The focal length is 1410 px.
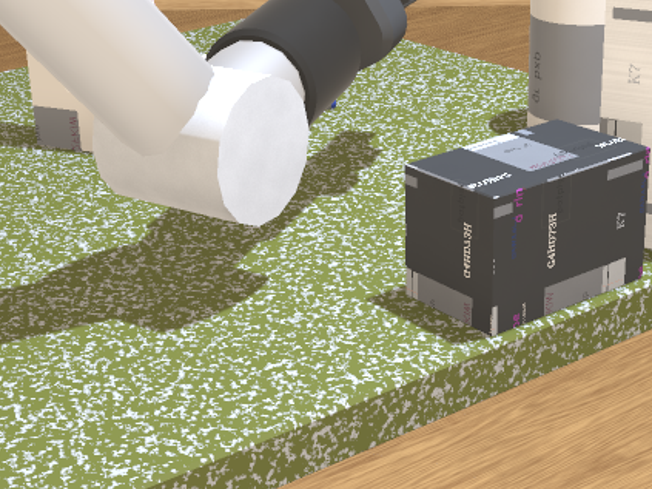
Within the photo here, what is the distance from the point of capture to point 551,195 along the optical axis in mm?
695

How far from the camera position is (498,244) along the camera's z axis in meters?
0.683

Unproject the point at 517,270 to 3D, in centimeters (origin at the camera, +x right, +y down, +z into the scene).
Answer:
(9.3, 1.3, 69.7)

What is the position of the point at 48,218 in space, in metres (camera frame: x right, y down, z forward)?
(-0.172, -0.016, 0.869)

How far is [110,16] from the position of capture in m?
0.657

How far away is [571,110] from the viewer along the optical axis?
93.9cm

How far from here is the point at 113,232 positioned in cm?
84.4

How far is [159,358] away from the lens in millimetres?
689

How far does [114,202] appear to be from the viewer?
890 mm

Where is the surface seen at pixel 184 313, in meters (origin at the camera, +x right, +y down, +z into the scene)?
(-0.074, 0.036, 0.736)

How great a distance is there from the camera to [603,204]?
0.721 metres

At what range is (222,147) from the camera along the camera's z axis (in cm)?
68.9
